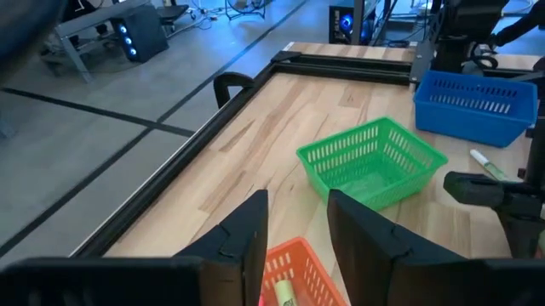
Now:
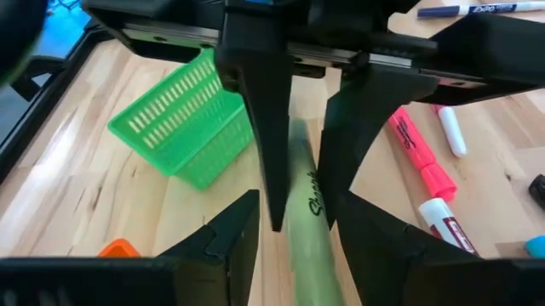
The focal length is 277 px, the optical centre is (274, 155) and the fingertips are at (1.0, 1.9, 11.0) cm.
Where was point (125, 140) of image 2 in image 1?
[304, 164]
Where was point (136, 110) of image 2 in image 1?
[316, 147]
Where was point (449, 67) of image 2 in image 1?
out of view
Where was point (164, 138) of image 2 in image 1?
[322, 172]
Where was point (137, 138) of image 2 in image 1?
[308, 166]
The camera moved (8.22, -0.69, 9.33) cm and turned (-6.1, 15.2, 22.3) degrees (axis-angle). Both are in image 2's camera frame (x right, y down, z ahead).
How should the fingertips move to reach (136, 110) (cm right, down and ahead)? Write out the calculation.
Match in image 1: (316, 147)
Lens distortion: small
Without the rotation = (316, 147) rotated by (6.1, -15.2, -22.3) degrees = (232, 117)
Disparity in x = 232 − 136 = 96 px
Pixels from centre = 232 − 274 = -42 px
Depth = (focal length × move right − pixels from centre × move ahead) / disparity = (277 × 8.22 − (-42) × 9.33) / 96 = (2276.94 − (-391.86)) / 96 = 2668.8 / 96 = 27.8 cm
Right of the camera = (x − centre x) × depth / focal length = (136 − 274) × 27.8 / 277 = -13.8 cm
Down from the camera = (y − centre y) × depth / focal length = (110 − 155) × 27.8 / 277 = -4.5 cm
From the fingertips = (right, down, depth) − fingertips = (-13.8, -4.5, 27.8) − (1.0, 1.9, 11.0) = (-14.8, -6.4, 16.8) cm
Would the fingertips close on that exact spot? no
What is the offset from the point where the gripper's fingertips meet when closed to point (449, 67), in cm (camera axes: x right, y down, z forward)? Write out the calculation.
Match in image 1: out of view, so can't triangulate
Depth ≈ 12.2 cm
Right of the camera = (x − centre x) × depth / focal length = (449 − 274) × 12.2 / 277 = 7.7 cm
Down from the camera = (y − centre y) × depth / focal length = (67 − 155) × 12.2 / 277 = -3.9 cm
From the fingertips = (right, down, depth) − fingertips = (7.7, -3.9, 12.2) − (1.0, 1.9, 11.0) = (6.7, -5.8, 1.2) cm
Would the fingertips close on that exact spot? no
